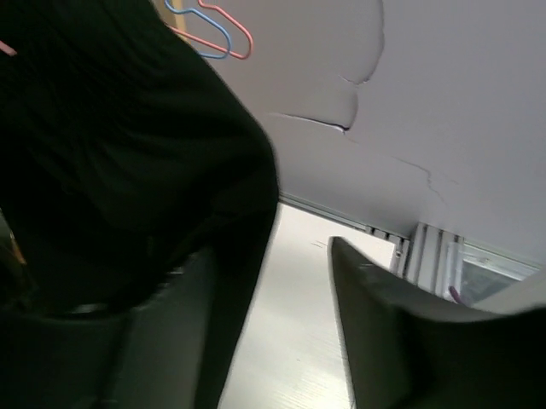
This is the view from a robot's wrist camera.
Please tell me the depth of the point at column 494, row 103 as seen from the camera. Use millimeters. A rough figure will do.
The point at column 494, row 103 sits about 469 millimeters away.
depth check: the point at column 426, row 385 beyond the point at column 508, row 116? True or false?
false
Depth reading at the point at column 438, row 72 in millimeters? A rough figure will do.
It's about 476 millimeters away.
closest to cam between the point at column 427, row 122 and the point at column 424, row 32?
The point at column 424, row 32, it seems.
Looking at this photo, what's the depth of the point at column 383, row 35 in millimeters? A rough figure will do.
It's about 476 millimeters away.
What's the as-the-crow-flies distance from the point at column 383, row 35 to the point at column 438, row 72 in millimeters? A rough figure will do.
They're about 96 millimeters apart.
